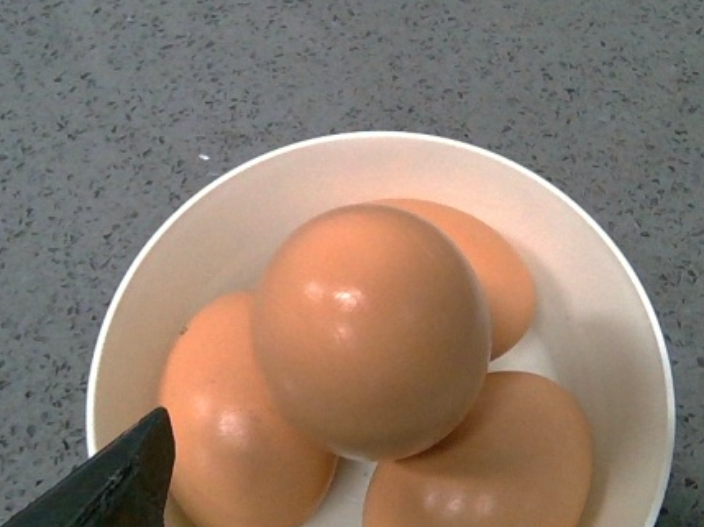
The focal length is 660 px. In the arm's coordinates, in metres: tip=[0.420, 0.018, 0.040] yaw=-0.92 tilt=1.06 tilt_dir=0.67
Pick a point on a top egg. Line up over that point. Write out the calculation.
Top egg: at (373, 327)
Spot straight below the gripper: (424, 452)
Error right in the picture ≈ -0.009 m
Error up in the picture ≈ 0.013 m
Picture right, in the arm's axes = (cos(yaw), sin(yaw)) = (cos(-0.92), sin(-0.92)) = (0.606, -0.796)
Picture up, in the arm's axes = (-sin(yaw), cos(yaw)) = (0.796, 0.606)
Move = error right · picture right + error up · picture up = -0.009 · (0.606, -0.796) + 0.013 · (0.796, 0.606) = (0.005, 0.015) m
Target = tip + move = (0.420, 0.018) + (0.005, 0.015) = (0.425, 0.033) m
Distance to move = √(0.005² + 0.015²) = 0.016 m
Lined up already (within 0.02 m)? 0.016 < 0.02, so yes
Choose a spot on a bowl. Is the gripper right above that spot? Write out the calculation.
Bowl: at (622, 324)
Spot straight below the gripper: (424, 452)
Error right in the picture ≈ 0.043 m
Error up in the picture ≈ 0.032 m
Picture right, in the arm's axes = (cos(yaw), sin(yaw)) = (cos(-0.92), sin(-0.92)) = (0.606, -0.796)
Picture up, in the arm's axes = (-sin(yaw), cos(yaw)) = (0.796, 0.606)
Move = error right · picture right + error up · picture up = 0.043 · (0.606, -0.796) + 0.032 · (0.796, 0.606) = (0.052, -0.015) m
Target = tip + move = (0.420, 0.018) + (0.052, -0.015) = (0.472, 0.003) m
Distance to move = √(0.052² + (-0.015)²) = 0.054 m
Lined up (within 0.02 m)? 0.054 ≥ 0.02, so no
